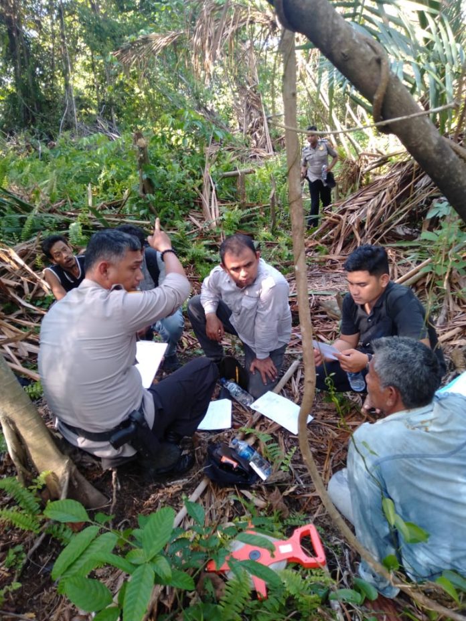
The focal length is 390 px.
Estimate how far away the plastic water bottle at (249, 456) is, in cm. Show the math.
Endpoints: (233, 438), (269, 476)
True size ≈ 34.9 cm
Apparent size = √((269 - 233)² + (476 - 438)²) = 52 px
Distance = focal length × true size / apparent size = 390 × 34.9 / 52 = 261.8 cm
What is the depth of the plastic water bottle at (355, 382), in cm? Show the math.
Endpoints: (357, 372), (357, 392)
True size ≈ 16.2 cm
Apparent size = 392 - 372 = 20 px
Distance = focal length × true size / apparent size = 390 × 16.2 / 20 = 315.9 cm
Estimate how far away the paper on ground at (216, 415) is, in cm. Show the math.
Endpoints: (198, 426), (231, 426)
True size ≈ 27.0 cm
Apparent size = 231 - 198 = 33 px
Distance = focal length × true size / apparent size = 390 × 27.0 / 33 = 319.1 cm
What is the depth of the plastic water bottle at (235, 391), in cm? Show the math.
Endpoints: (221, 379), (252, 404)
True size ≈ 35.6 cm
Apparent size = √((252 - 221)² + (404 - 379)²) = 40 px
Distance = focal length × true size / apparent size = 390 × 35.6 / 40 = 347.1 cm
